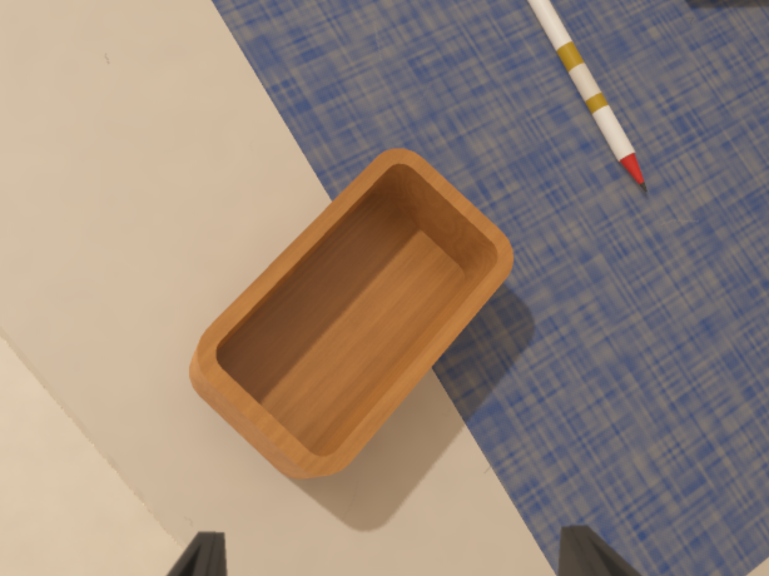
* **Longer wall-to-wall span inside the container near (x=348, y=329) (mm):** 101
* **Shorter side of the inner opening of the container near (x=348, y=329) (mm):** 52
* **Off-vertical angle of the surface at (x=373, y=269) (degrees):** 90
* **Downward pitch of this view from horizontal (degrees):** 68
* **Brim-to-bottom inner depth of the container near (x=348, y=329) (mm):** 32
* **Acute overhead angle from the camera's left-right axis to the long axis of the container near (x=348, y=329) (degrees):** 49
